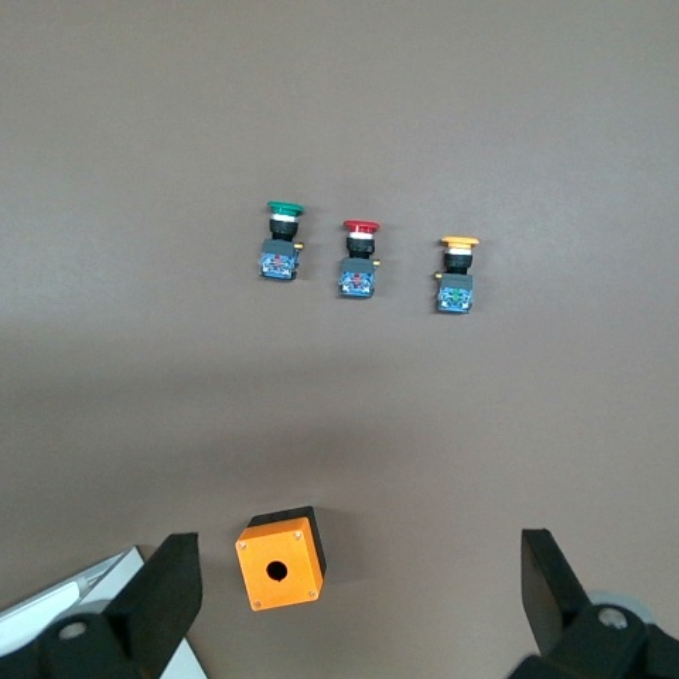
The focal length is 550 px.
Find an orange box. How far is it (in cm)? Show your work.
Position in the image: (277, 548)
Edge pixels: (272, 514), (289, 604)
Span in the image = √((289 − 272)² + (604 − 514)²) = 92 px
Actual span ≈ 9.5 cm
Distance from the camera = focal length × actual span / span in the image = 550 × 9.5 / 92 = 56.8 cm
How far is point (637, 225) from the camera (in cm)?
57.9
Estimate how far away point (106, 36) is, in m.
0.57
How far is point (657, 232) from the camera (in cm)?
58.0
